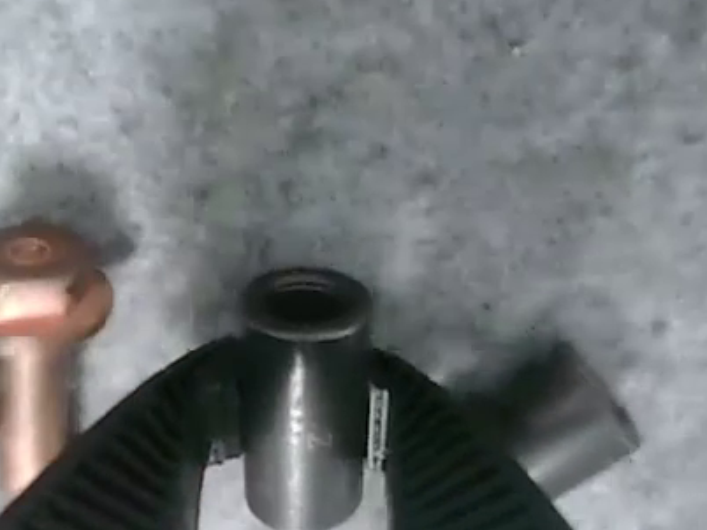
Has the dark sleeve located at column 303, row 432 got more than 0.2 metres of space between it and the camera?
No.

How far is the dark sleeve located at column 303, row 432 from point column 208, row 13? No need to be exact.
0.05 metres.

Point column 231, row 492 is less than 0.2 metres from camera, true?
Yes.

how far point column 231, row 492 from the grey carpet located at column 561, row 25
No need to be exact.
0.09 metres.

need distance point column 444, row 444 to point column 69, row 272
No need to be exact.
0.05 metres.

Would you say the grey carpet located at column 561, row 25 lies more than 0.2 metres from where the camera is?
No.

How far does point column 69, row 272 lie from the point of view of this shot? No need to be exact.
0.10 metres.

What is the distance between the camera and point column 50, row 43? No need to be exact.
0.10 metres.

